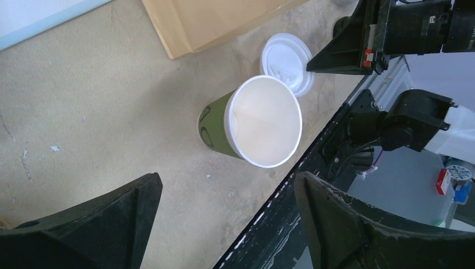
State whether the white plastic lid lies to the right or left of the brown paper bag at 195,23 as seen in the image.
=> Right
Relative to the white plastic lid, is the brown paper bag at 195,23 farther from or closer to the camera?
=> Closer
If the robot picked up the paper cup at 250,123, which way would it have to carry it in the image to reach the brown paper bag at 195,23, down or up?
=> Up
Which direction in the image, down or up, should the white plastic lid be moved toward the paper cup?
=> Down
